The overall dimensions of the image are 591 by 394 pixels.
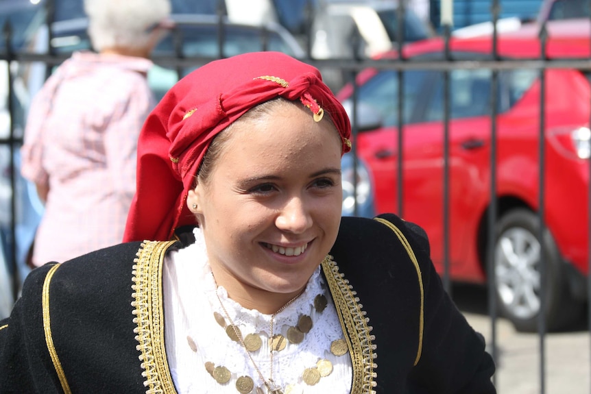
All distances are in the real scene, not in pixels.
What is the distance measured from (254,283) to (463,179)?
6.54 m

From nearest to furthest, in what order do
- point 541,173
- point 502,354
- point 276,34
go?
point 541,173, point 502,354, point 276,34

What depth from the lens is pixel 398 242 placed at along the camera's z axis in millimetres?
3404

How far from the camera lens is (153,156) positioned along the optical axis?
127 inches

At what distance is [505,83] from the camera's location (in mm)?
9546

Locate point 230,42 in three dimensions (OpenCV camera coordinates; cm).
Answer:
(-45, -105, 1073)

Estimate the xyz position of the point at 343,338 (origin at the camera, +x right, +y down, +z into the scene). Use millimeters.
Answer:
(99, 289, 3220)

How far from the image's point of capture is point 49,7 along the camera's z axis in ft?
20.8

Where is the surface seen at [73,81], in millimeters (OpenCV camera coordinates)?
(-826, -428, 5847)

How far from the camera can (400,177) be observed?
6740 millimetres

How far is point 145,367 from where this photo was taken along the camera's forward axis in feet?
9.73

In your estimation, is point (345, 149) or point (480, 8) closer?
point (345, 149)

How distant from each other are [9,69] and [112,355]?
11.8 feet

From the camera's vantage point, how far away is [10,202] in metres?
6.60

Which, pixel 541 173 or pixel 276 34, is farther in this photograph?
pixel 276 34

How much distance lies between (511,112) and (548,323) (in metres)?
1.27

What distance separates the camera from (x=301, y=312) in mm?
3245

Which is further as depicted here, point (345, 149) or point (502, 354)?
point (502, 354)

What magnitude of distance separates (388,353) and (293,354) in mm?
193

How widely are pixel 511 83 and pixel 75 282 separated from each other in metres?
6.73

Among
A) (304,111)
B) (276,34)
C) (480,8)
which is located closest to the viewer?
(304,111)

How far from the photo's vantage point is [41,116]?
593 centimetres

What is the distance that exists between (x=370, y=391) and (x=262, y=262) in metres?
0.36
